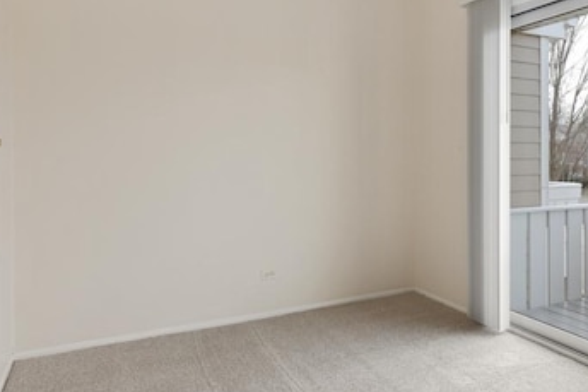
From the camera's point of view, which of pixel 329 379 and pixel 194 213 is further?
pixel 194 213

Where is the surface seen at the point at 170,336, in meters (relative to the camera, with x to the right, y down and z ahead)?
(-0.77, 0.90, 3.59)

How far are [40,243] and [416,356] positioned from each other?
2.33m

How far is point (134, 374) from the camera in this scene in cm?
304

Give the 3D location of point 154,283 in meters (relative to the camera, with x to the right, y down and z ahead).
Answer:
(-0.88, 0.56, 3.60)

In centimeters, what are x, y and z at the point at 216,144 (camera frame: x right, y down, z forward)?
(-51, -37, 365)

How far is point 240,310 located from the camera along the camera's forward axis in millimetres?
3807

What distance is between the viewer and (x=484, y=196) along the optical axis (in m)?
3.31

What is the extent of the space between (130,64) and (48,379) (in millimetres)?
1866

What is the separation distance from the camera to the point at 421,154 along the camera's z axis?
417cm

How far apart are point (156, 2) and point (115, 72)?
536 millimetres

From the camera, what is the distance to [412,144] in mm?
4240

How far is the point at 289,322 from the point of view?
12.2 feet

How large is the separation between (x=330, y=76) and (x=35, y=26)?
1.93 m

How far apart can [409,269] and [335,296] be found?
719 millimetres

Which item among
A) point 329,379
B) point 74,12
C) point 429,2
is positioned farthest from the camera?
point 429,2

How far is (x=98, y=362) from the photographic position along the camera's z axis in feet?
10.6

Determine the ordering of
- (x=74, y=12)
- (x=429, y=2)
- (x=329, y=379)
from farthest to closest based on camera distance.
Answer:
(x=429, y=2) > (x=74, y=12) > (x=329, y=379)

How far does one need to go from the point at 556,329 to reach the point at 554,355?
0.84ft

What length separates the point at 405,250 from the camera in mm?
4315

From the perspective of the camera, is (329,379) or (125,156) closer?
(329,379)

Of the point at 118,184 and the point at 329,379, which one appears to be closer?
the point at 329,379

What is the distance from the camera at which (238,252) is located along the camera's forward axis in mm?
3771
